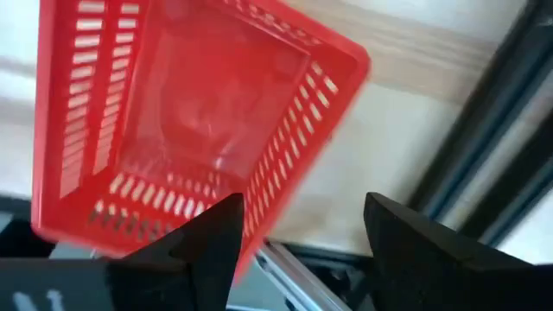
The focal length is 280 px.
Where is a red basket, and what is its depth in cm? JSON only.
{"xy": [196, 90], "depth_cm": 17.5}
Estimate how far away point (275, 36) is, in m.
0.16
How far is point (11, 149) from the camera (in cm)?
20.1
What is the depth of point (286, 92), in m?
0.18
